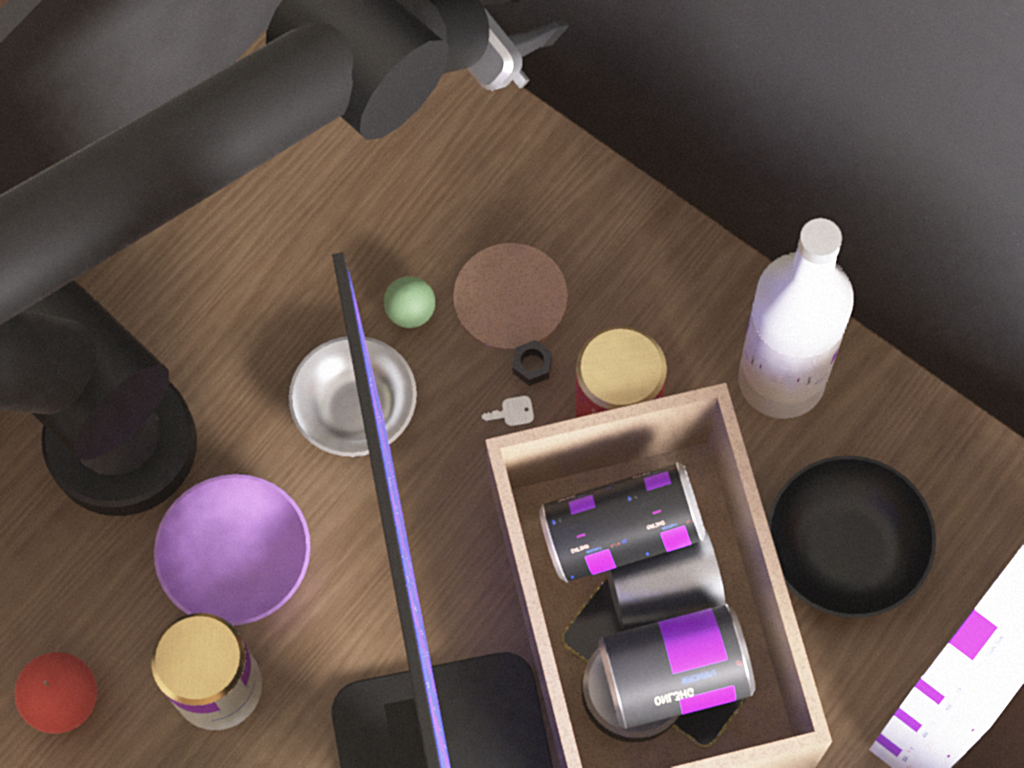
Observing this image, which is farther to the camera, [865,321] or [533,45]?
[865,321]

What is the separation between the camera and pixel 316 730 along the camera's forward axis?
1789mm

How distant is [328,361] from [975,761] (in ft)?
3.361

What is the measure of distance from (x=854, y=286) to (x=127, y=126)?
2.527 feet

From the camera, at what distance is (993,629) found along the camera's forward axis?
1.519 metres

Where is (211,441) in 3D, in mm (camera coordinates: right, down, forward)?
(-260, 50, 1876)

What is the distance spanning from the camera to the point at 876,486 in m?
1.832

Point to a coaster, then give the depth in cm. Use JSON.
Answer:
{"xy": [510, 296], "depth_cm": 191.2}

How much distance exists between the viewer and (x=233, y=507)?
184.8 cm

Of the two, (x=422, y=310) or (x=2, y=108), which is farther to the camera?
(x=422, y=310)

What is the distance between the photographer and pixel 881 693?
1.789 metres

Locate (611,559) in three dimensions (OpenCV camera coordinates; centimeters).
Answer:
(7.9, 14.0, 173.1)

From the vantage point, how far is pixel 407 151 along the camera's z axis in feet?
6.453

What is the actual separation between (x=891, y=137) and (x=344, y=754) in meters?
0.669

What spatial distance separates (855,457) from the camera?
71.77 inches

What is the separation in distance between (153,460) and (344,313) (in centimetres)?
48.5

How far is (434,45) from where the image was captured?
5.485 ft

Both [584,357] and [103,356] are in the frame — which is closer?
[103,356]
